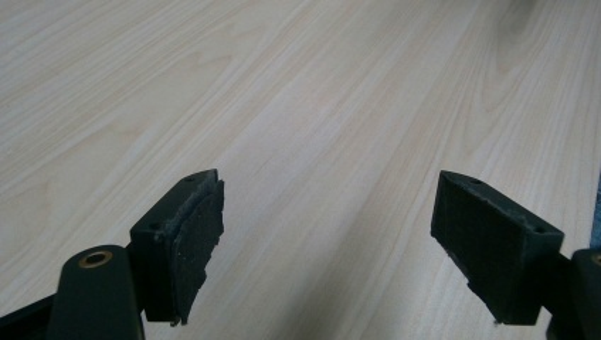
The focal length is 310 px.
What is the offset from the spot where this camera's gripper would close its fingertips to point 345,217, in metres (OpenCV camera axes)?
(0.013, 0.017, 0.046)

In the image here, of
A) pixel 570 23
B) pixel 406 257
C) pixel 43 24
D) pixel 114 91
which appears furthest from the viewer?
pixel 570 23

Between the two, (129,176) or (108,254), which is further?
(129,176)

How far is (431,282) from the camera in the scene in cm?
14.5

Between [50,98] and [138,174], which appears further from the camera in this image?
[50,98]

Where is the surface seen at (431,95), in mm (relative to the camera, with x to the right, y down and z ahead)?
(87, -50, 204)

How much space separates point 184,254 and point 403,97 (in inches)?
6.89

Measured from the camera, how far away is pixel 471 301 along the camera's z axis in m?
0.141

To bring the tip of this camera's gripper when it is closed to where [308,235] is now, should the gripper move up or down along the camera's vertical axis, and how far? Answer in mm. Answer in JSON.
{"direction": "down", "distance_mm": 25}

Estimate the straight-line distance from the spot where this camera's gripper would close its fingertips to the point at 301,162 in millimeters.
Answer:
64

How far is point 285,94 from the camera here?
0.659 feet

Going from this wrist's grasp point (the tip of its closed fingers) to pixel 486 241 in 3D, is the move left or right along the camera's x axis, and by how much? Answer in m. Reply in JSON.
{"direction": "right", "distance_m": 0.037}

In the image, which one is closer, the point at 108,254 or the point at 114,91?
the point at 108,254

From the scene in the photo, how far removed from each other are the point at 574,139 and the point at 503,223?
0.572 feet

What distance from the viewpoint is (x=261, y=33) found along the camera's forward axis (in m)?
0.231

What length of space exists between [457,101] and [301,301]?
16.0 cm

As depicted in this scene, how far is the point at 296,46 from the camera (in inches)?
8.84

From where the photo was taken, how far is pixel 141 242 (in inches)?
2.58

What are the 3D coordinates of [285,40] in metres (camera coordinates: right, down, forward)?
(-0.011, -0.096, 0.227)

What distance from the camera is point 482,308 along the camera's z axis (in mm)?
139

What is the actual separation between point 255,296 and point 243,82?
0.440 feet

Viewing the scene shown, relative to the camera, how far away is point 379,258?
150 mm

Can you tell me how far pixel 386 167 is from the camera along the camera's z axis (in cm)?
17.5

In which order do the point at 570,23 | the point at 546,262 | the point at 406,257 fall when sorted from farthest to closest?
the point at 570,23
the point at 406,257
the point at 546,262

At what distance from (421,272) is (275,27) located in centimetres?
19.6

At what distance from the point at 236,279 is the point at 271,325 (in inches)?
1.01

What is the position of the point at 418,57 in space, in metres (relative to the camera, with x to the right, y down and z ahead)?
(0.086, -0.082, 0.223)
